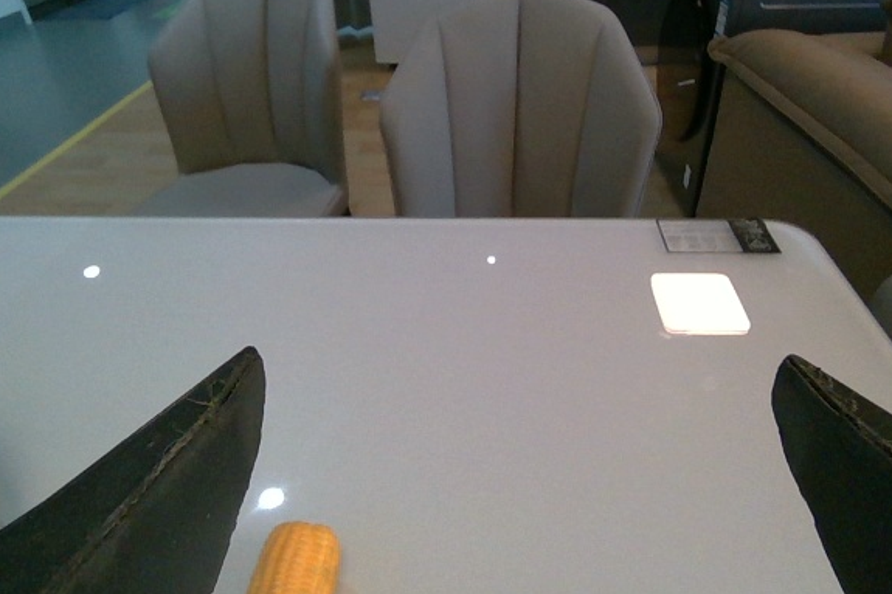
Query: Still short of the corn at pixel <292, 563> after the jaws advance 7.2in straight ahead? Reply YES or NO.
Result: NO
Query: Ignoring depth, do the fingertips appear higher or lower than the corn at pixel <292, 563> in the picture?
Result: higher
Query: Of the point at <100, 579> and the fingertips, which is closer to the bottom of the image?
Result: the point at <100, 579>
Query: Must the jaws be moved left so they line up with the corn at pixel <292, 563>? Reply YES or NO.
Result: YES
